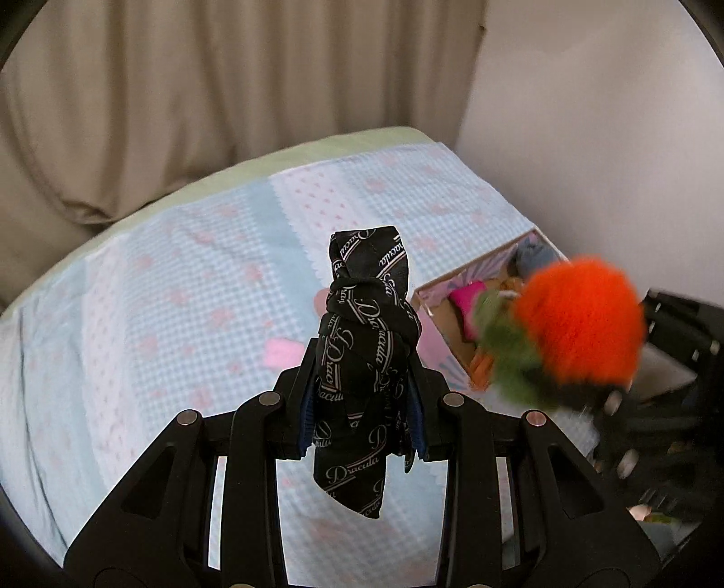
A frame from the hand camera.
Q: Report the depth value at the knotted black scarf. In meters, please. Round it.
A: 0.09
Q: At what distance from the camera does the point at (195, 209) appear in meters? Round it.
A: 0.60
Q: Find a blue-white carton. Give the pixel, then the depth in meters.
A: no blue-white carton in view
